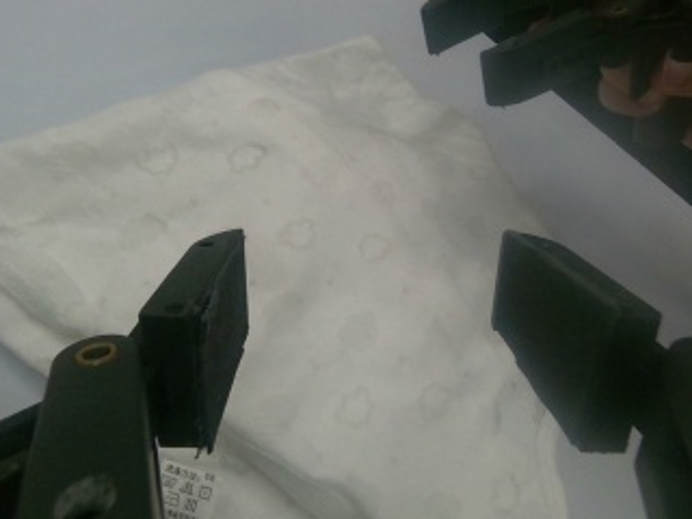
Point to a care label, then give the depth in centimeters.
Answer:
(187, 487), 14.8 centimeters

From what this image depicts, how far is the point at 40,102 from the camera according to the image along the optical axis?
200 millimetres

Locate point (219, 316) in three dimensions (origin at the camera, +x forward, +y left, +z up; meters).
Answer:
(0.080, 0.022, -0.010)

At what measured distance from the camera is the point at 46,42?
21.9 cm

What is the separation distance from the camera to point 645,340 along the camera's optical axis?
0.072 m

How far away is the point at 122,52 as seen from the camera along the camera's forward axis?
0.235 meters

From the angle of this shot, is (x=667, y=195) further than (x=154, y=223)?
Yes

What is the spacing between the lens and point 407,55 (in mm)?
359

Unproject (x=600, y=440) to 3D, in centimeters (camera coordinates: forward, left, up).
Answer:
(7.7, -4.1, -2.9)

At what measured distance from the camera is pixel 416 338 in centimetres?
21.2

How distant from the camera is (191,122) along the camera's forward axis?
0.210 meters

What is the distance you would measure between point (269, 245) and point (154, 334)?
13.3 centimetres

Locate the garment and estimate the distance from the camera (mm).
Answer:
[299,184], 216 mm

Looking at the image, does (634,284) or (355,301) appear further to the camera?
(634,284)

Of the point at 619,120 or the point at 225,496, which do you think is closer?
the point at 225,496

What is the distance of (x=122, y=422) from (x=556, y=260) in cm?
7.5

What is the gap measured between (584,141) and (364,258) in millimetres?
288

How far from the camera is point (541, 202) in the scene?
330mm

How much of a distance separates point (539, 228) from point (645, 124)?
3.20 inches
